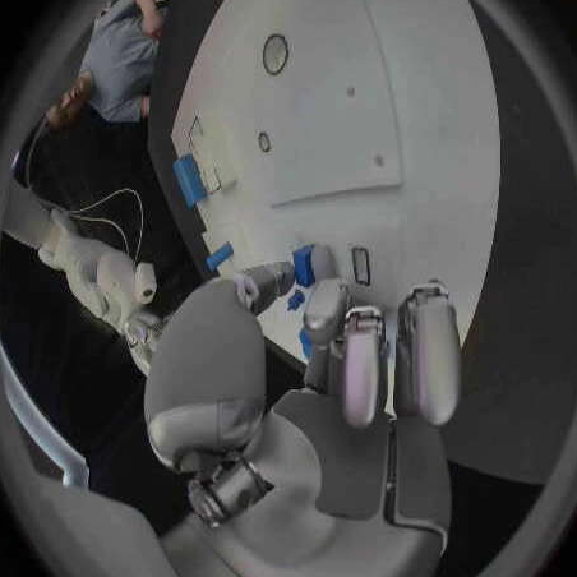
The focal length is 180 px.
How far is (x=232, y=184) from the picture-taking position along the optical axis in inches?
6.89

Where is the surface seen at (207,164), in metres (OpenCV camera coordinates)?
(-0.090, -0.109, 0.161)

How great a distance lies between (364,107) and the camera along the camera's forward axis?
0.203 feet

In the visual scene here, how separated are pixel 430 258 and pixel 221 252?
22.5cm

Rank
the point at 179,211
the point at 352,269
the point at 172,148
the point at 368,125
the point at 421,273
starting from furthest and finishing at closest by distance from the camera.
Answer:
the point at 179,211
the point at 172,148
the point at 352,269
the point at 421,273
the point at 368,125

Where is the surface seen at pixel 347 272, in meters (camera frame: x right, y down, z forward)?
(0.043, -0.009, 0.121)

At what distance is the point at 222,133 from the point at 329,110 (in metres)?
0.116

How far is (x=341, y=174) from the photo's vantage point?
0.289 feet

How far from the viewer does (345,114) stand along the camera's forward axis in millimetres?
69

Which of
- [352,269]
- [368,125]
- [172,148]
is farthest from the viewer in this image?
[172,148]

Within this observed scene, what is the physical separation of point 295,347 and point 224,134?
259 mm

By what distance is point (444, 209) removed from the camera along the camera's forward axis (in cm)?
6.3

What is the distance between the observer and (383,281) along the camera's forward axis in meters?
0.104

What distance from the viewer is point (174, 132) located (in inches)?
8.33

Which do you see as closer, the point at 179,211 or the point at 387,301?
the point at 387,301

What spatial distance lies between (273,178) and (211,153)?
8.0 centimetres

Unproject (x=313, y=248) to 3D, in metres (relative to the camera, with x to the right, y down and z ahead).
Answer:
(0.018, -0.024, 0.126)

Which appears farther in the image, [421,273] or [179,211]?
[179,211]

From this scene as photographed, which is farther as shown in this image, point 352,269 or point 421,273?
point 352,269

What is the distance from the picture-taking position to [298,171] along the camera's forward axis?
107mm

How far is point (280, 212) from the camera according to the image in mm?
147

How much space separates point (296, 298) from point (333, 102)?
150 millimetres

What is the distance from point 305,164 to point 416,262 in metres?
0.085
